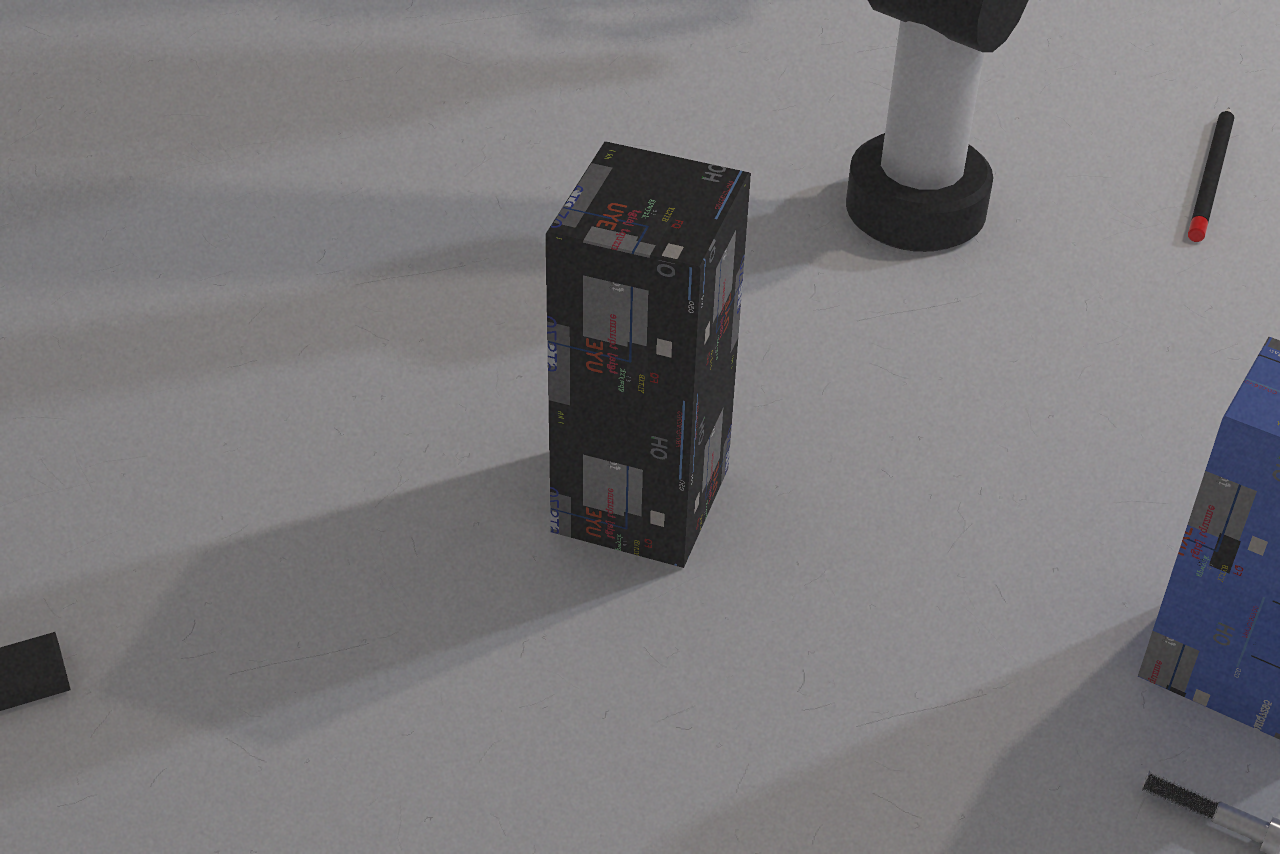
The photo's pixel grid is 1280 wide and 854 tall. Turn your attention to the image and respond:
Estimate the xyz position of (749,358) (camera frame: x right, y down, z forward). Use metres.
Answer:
(0.060, -0.038, 1.000)

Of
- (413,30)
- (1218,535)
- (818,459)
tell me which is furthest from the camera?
(413,30)

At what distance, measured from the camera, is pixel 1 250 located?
1.06 m

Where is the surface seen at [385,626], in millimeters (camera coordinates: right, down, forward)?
(-120, 94, 854)

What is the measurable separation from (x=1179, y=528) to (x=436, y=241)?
0.45m

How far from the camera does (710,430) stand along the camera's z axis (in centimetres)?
86.4

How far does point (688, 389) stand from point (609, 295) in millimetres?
57

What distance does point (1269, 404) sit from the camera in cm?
73.4

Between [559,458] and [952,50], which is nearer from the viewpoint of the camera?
[559,458]

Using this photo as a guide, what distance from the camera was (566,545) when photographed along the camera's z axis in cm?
89.5

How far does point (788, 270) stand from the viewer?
105.8 centimetres

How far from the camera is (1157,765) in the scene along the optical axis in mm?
805

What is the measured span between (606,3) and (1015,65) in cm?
28.6

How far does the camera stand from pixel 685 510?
85.7cm

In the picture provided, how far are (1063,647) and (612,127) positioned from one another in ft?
1.57

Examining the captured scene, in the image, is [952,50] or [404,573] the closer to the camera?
[404,573]

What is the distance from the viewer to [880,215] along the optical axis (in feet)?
3.48
